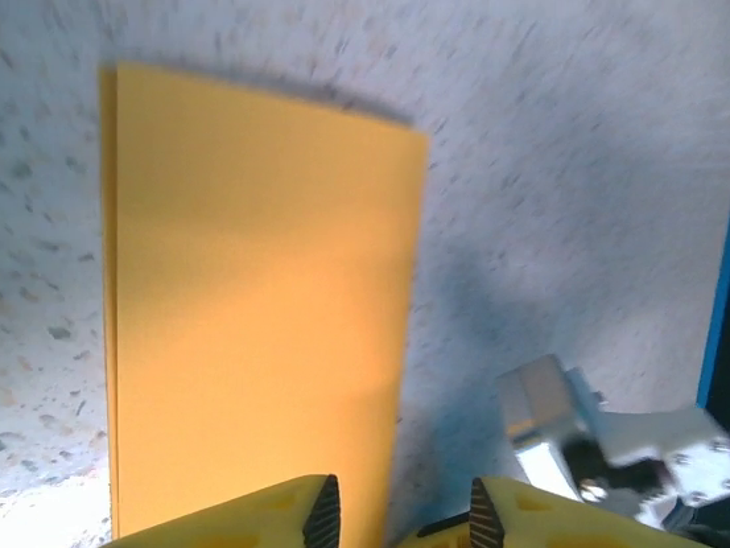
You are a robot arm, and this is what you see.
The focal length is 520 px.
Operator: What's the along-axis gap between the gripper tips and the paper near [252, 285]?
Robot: About 2.6 in
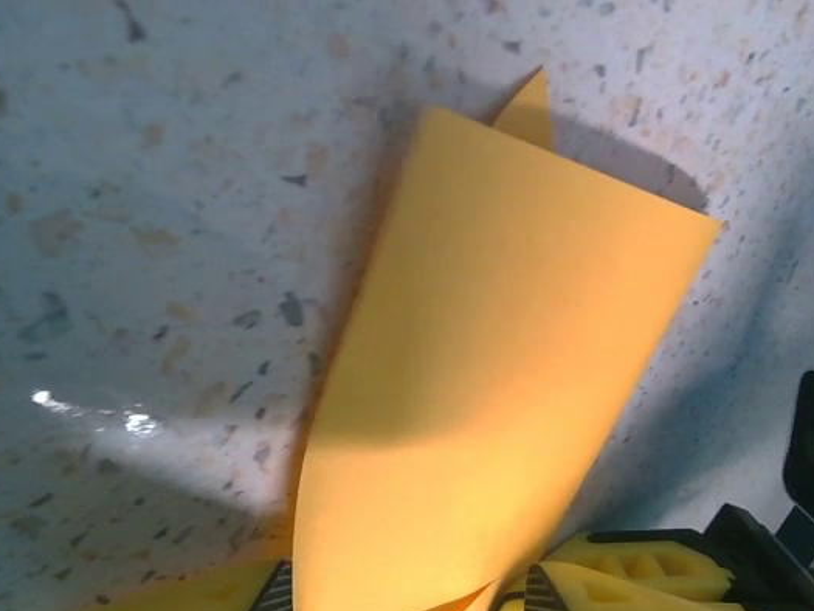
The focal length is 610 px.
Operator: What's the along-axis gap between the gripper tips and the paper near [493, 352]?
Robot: About 0.9 in
